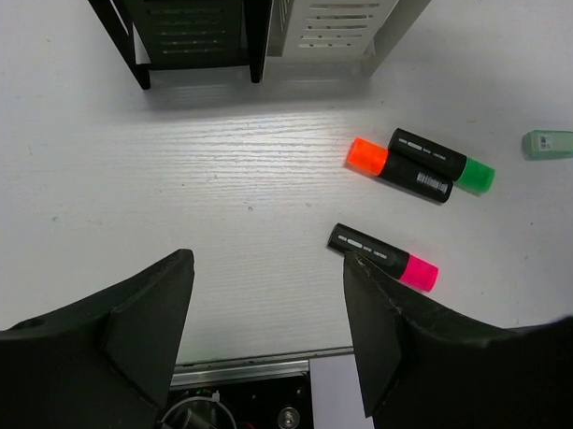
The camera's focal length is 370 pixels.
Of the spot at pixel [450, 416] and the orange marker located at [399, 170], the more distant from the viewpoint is the orange marker located at [399, 170].
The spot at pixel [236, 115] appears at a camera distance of 34.2 centimetres.
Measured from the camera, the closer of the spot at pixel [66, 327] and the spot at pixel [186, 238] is the spot at pixel [66, 327].
